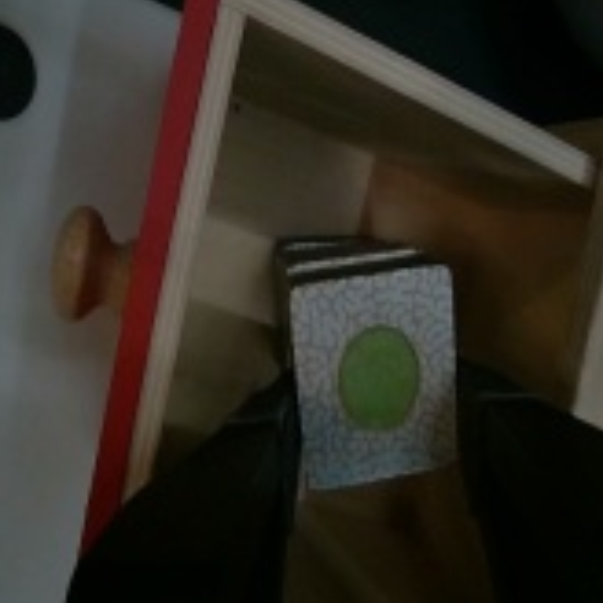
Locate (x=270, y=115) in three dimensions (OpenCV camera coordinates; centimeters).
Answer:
(-1.1, -5.1, 21.5)

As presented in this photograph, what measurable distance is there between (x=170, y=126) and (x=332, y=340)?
47mm

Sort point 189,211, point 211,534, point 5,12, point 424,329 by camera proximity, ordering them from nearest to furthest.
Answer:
point 211,534, point 189,211, point 424,329, point 5,12

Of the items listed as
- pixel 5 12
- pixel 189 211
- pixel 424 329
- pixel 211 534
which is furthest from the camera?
pixel 5 12

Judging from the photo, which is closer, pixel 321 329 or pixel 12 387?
pixel 321 329

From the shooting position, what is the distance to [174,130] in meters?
0.10

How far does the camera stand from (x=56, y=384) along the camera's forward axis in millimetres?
214

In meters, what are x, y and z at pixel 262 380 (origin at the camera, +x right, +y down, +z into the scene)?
(-0.015, 0.023, 0.225)

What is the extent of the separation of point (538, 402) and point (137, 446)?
76 millimetres

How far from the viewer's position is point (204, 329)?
0.718 ft

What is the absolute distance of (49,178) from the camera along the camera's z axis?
206 millimetres

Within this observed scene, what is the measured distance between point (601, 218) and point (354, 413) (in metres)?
0.06

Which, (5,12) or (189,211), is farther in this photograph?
(5,12)

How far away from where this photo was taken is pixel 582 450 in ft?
0.30

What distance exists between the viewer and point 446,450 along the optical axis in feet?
0.43

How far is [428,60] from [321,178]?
0.06 meters

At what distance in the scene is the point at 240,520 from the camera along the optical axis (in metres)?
0.08

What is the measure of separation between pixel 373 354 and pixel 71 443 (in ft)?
0.46

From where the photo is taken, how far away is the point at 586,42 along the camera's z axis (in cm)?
21.3

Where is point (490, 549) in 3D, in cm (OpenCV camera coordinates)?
(3.9, 3.8, 11.3)

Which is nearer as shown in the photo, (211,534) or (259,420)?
(211,534)

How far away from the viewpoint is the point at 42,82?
0.664 feet

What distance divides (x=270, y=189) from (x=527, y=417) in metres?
0.14
